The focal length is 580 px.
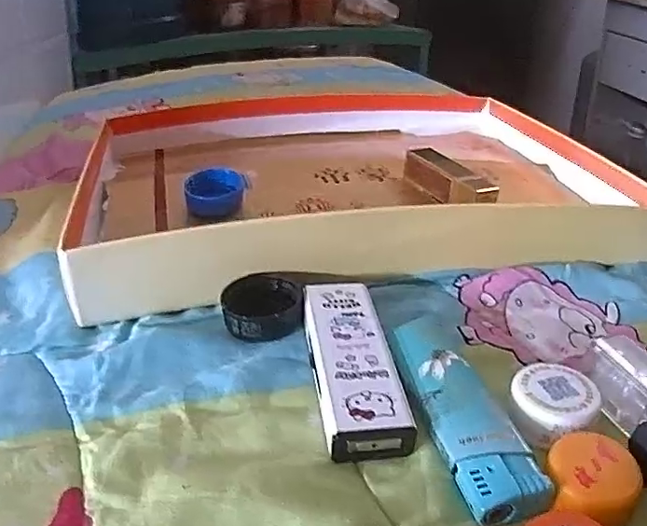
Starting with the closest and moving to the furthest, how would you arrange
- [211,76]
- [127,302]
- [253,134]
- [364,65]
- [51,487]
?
[51,487] < [127,302] < [253,134] < [211,76] < [364,65]

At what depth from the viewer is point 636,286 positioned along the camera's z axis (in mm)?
243

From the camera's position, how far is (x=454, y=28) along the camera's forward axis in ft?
7.285

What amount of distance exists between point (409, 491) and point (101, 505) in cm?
8.4

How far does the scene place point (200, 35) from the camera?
120.2 cm

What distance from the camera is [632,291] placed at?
0.240m

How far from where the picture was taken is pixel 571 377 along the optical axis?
16.7 centimetres

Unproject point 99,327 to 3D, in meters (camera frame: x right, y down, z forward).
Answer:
(-0.087, 0.021, 0.213)

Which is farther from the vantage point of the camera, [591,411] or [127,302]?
[127,302]

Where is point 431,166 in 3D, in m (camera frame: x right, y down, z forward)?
(0.058, -0.055, 0.314)

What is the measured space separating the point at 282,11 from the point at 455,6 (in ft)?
3.908

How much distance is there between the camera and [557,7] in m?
2.267

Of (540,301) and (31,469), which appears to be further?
(540,301)

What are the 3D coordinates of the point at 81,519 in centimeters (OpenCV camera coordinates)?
(-6.6, 6.4, 13.2)

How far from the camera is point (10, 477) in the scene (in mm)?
143

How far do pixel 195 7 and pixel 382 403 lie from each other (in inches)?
49.92

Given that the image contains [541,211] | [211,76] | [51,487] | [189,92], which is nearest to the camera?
[51,487]

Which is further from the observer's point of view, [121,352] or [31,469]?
[121,352]

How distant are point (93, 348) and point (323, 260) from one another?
0.306 ft

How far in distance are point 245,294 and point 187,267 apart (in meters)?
0.024

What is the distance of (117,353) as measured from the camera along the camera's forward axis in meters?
0.189

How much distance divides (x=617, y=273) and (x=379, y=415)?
0.544ft

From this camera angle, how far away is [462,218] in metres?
0.232
